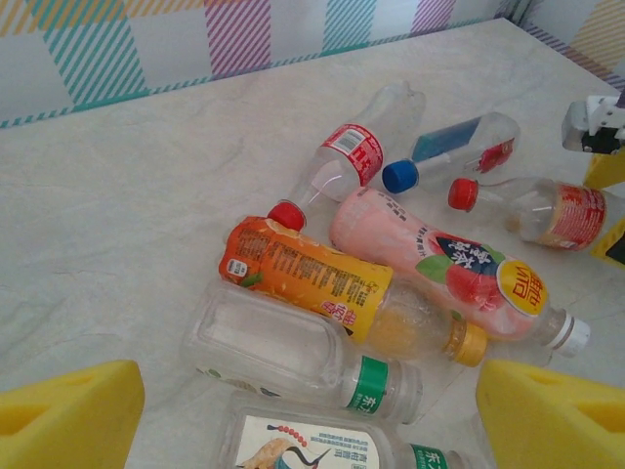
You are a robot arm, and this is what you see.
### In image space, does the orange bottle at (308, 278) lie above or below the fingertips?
above

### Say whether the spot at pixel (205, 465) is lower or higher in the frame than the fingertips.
lower

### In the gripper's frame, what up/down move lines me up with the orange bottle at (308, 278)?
down by 0.076 m

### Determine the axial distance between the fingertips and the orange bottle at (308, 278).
0.166 m

